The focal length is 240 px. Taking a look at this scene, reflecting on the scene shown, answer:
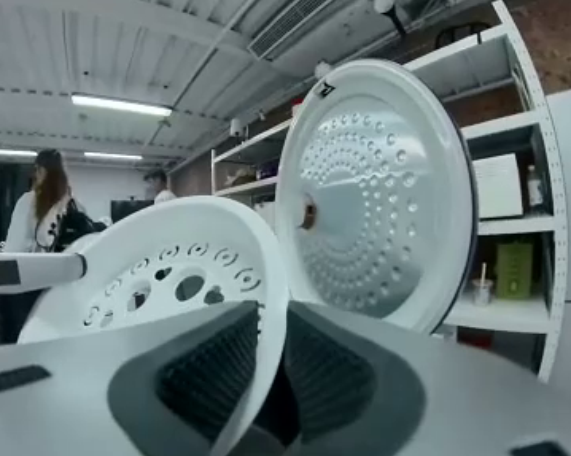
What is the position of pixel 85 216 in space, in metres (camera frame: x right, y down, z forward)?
(-1.014, -0.020, 1.000)

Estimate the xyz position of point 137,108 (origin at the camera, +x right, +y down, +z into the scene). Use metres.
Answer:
(-1.744, -1.351, 2.285)

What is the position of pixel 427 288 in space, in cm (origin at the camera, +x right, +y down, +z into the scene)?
(8.3, 3.7, 13.2)

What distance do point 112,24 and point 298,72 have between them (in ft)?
6.00

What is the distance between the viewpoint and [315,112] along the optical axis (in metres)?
0.25

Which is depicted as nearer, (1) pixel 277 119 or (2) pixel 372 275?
(2) pixel 372 275

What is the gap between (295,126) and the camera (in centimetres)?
28.1

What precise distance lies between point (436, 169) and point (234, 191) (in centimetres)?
236.3

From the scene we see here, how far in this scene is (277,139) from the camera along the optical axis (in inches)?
80.75

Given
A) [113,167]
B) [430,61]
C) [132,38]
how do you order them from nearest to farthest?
[430,61]
[132,38]
[113,167]

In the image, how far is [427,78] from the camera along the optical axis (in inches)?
42.34

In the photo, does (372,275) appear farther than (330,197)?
No

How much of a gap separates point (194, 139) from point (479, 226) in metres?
4.92

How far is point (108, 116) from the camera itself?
3035mm

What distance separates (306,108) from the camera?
0.26 m

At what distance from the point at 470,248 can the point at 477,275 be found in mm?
1701

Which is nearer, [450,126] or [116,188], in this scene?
[450,126]

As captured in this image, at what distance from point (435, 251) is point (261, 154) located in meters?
2.61

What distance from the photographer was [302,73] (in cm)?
207.6

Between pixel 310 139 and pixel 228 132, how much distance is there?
3.68m

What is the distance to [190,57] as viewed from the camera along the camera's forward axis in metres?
2.04

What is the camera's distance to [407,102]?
0.435 feet

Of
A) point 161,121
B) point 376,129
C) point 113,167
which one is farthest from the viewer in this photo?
point 113,167
